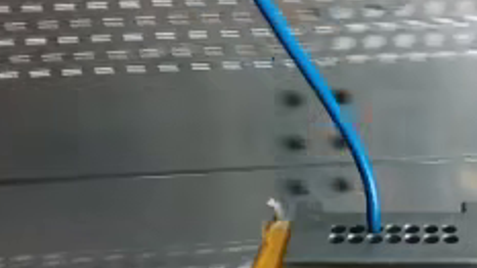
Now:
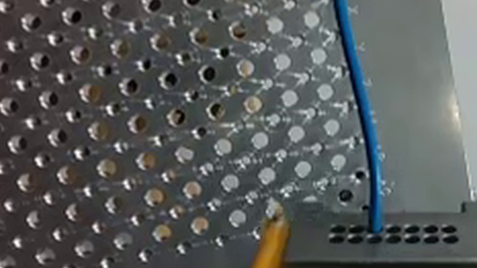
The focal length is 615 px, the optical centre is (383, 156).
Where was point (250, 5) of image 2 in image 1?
out of view
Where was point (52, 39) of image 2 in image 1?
out of view
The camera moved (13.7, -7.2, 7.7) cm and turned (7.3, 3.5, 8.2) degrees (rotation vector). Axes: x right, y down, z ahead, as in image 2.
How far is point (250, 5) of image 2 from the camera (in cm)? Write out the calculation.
In image 1: out of view, so can't triangulate
Estimated depth ≈ 32.8 cm
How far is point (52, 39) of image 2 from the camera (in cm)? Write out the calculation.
In image 1: out of view, so can't triangulate
Estimated depth ≈ 31.7 cm
